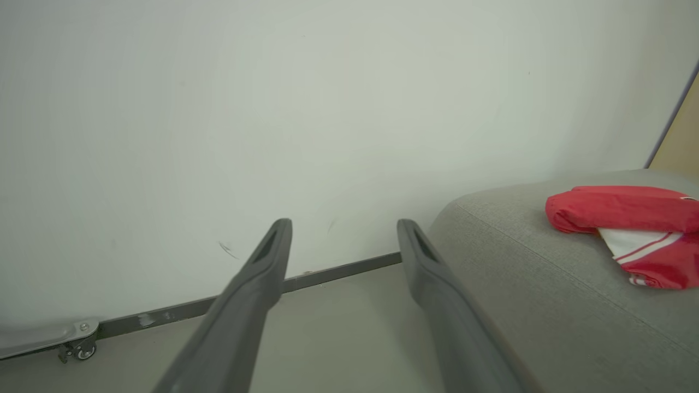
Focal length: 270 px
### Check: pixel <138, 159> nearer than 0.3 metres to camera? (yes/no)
No.

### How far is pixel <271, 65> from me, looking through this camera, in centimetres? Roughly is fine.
51 centimetres.

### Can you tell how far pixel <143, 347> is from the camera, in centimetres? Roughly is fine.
57 centimetres.

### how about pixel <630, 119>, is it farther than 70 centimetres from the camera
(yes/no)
Yes.

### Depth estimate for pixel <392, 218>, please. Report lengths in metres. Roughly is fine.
0.81 metres.

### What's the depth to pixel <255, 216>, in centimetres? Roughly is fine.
62 centimetres.

